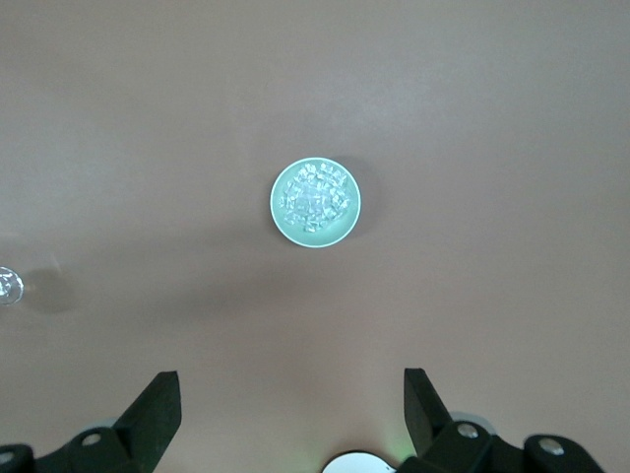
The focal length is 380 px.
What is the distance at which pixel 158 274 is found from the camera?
65.3 centimetres

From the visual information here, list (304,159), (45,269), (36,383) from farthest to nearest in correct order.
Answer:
(36,383) > (45,269) > (304,159)

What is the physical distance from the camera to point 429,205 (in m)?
0.618

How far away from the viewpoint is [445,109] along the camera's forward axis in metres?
0.585

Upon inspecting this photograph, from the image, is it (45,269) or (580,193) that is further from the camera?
(45,269)

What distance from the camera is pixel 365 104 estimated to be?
1.924ft

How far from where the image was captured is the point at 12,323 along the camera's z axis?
679mm

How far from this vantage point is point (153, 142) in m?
0.605

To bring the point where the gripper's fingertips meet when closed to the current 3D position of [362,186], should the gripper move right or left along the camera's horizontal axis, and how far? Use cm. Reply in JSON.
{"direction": "right", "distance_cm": 8.4}

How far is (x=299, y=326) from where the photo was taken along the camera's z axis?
2.197ft

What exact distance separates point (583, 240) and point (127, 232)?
760 mm

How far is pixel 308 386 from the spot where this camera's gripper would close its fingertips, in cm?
57.3

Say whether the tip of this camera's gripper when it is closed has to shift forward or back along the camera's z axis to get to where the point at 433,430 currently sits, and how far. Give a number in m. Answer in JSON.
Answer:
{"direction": "back", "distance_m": 0.051}

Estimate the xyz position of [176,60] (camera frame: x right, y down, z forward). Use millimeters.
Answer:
(-215, -271, 577)

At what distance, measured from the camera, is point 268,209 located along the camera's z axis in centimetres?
62.5

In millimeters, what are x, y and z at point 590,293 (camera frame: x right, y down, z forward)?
(466, 94, 645)

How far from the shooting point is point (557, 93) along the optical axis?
22.68 inches

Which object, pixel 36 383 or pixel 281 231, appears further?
pixel 36 383

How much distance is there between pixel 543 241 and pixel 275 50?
0.529 meters

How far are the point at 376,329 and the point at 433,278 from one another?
0.437 feet

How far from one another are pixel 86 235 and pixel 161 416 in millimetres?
615

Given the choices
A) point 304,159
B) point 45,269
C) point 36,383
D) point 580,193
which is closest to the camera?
point 304,159

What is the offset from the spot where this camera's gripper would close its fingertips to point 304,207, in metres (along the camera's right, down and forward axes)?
(-0.009, -0.108, 0.441)

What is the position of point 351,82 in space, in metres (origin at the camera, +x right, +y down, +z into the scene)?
(0.053, -0.238, 0.580)

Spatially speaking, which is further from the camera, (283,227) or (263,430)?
(263,430)

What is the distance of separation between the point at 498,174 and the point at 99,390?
802 millimetres

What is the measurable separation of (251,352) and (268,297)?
111 mm
